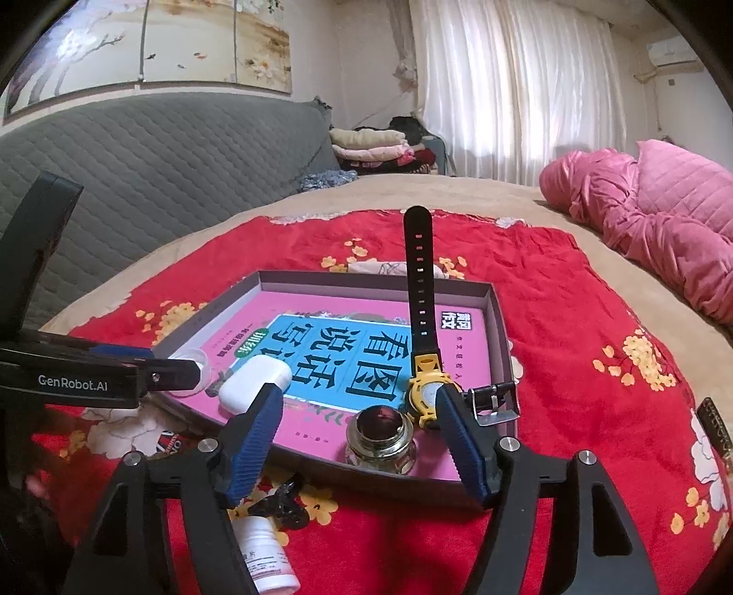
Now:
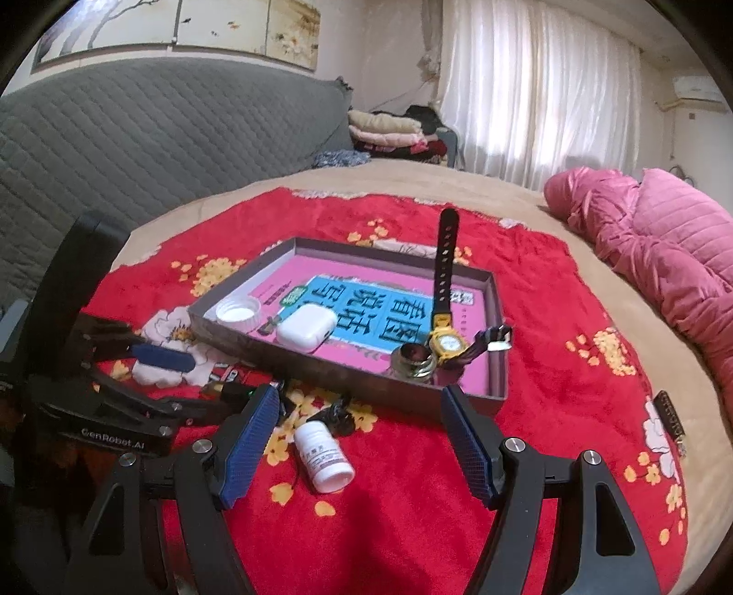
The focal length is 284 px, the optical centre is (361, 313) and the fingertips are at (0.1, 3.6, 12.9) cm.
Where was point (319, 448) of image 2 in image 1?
[252, 554]
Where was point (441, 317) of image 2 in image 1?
[425, 359]
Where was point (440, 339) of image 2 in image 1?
[424, 389]
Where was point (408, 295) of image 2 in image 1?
[388, 327]
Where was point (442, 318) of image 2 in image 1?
[426, 360]
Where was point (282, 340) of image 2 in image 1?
[224, 405]
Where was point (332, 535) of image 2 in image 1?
out of view
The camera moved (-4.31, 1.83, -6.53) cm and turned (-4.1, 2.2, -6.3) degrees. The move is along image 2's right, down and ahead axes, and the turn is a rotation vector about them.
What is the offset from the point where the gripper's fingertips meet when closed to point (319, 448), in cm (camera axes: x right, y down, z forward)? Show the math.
Match in image 1: (252, 554)
Lens distortion: too large to triangulate
Depth by eye ≈ 16.3 cm
Right of the camera ≈ -2.6 cm
Down from the camera ≈ 8.5 cm
Offset = (right, down, depth) - fingertips = (-2.6, 8.5, 16.3) - (0.1, 3.6, 12.9) = (-2.7, 4.9, 3.4) cm
Would the fingertips close on that exact spot? no
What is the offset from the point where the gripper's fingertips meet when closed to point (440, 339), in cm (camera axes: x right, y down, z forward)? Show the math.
Match in image 1: (424, 389)
Lens distortion: small
Without the rotation = (424, 389) rotated by (4.1, -2.2, 6.3) degrees = (404, 373)
Disparity in x = 404 - 440 = -36 px
Pixels from centre = 404 - 361 = 43 px
Depth = (focal length · move right - pixels from centre · move ahead) / disparity = (284 · (-4.31) - 43 · (-6.53)) / (-36) = (-1224.04 - (-280.79)) / (-36) = -943.25 / (-36) = 26.2 cm
Right of the camera ≈ 7.5 cm
Down from the camera ≈ 2.4 cm
Offset = (right, down, depth) - fingertips = (7.5, 2.4, 26.2) - (0.1, 3.6, 12.9) = (7.4, -1.2, 13.3) cm
Would the fingertips close on that exact spot? no
